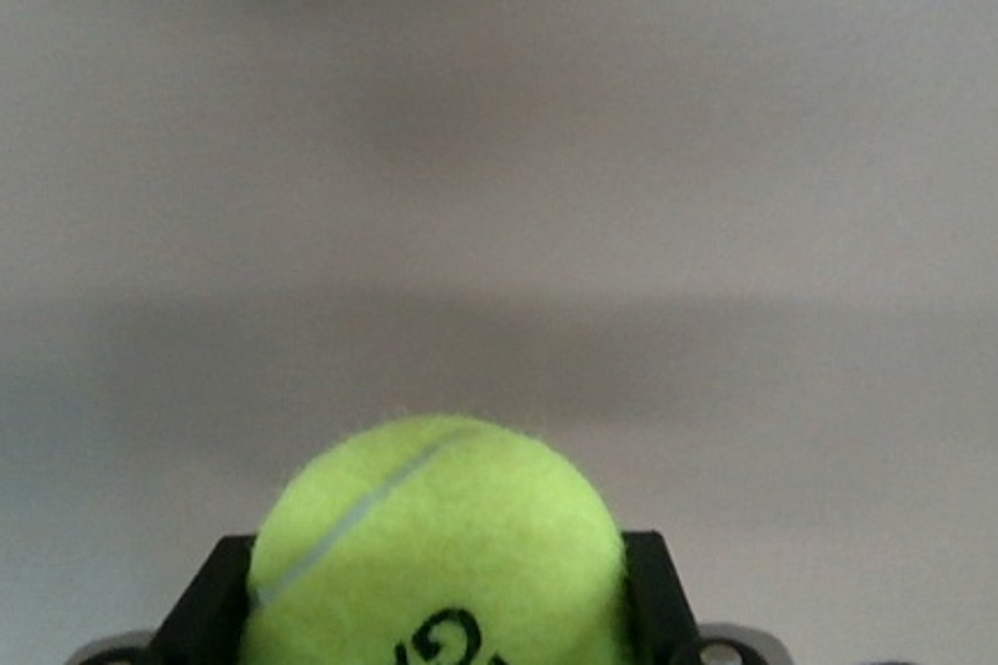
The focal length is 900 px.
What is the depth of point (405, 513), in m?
0.128
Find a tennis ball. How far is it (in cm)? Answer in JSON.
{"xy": [435, 633], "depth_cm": 11.9}
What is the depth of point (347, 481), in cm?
13.5
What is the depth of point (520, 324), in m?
0.219
